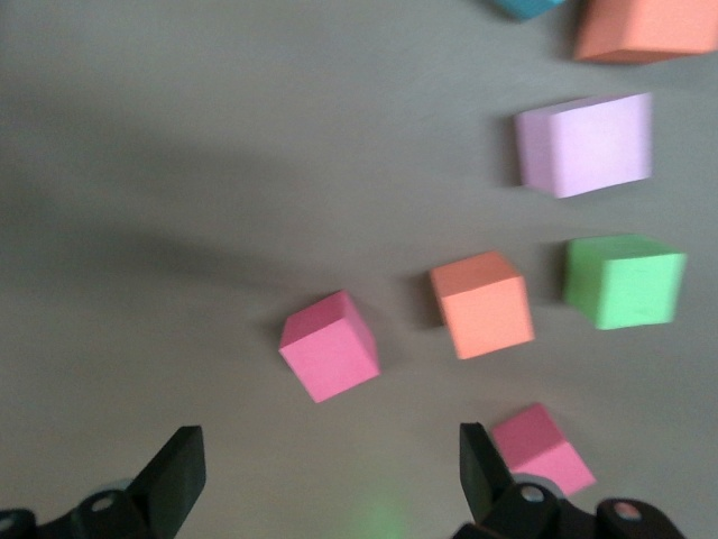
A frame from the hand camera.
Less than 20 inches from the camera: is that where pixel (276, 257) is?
Yes
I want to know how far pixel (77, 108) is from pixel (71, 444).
12.8 inches
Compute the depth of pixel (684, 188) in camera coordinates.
14.6 inches
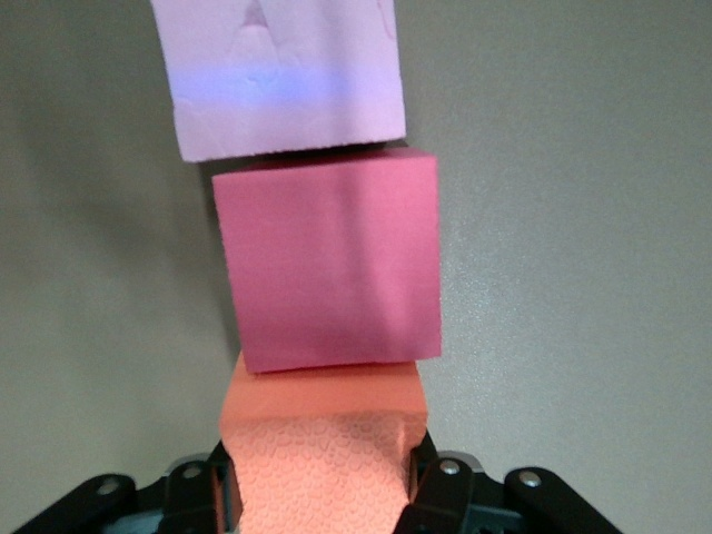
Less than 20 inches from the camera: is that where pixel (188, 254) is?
Yes
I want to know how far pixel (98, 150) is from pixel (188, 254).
2.1 inches
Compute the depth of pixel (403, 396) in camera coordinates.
4.8 inches
